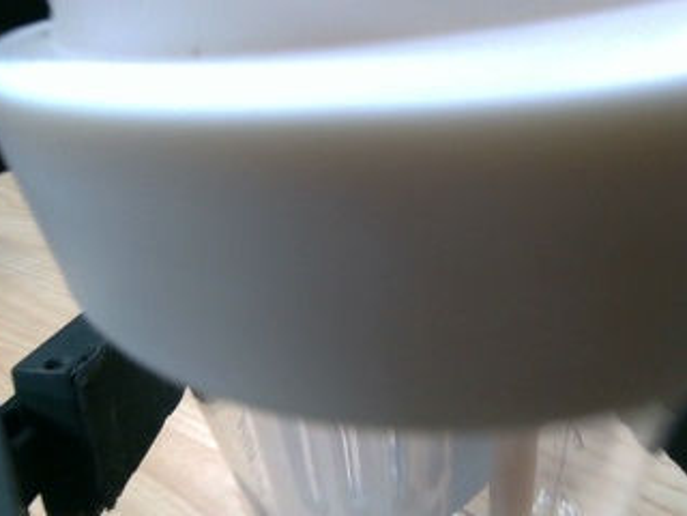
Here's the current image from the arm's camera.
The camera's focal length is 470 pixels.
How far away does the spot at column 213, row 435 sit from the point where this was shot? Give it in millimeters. Approximately 198 millimeters.
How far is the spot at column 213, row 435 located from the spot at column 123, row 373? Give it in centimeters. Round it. Approximately 14 centimeters.
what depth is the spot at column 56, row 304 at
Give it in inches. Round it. Approximately 12 inches.
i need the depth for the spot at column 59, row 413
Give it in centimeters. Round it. Approximately 7 centimeters.
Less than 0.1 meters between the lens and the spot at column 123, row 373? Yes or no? Yes.
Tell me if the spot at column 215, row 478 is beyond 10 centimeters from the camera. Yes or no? Yes.
